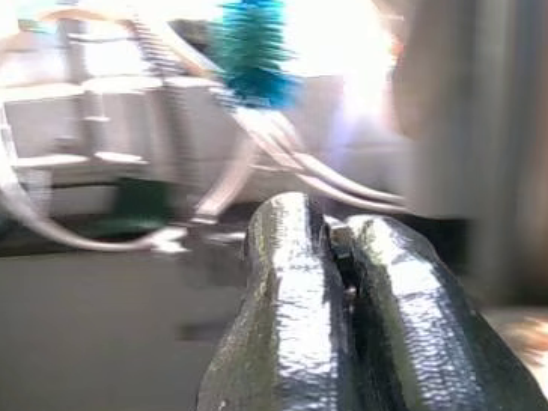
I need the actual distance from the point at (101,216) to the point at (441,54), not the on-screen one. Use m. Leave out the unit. 0.359
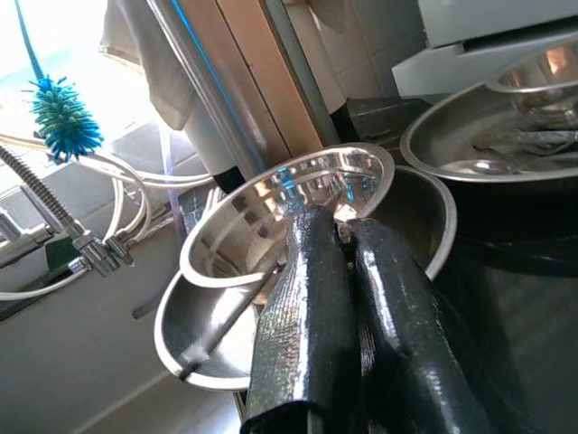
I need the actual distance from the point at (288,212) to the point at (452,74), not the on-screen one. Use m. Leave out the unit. 0.361
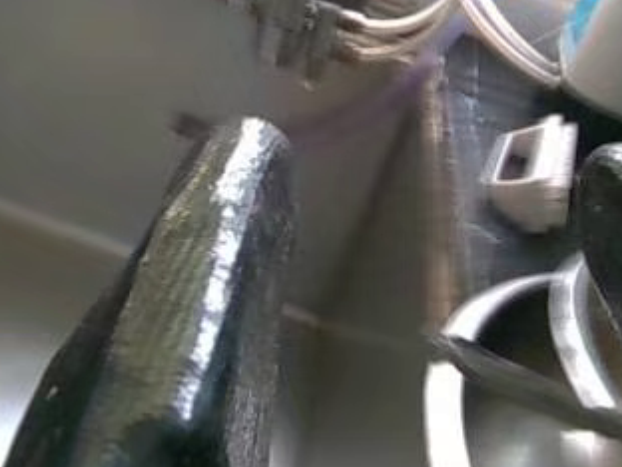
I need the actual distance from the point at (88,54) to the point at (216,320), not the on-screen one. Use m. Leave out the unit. 0.505
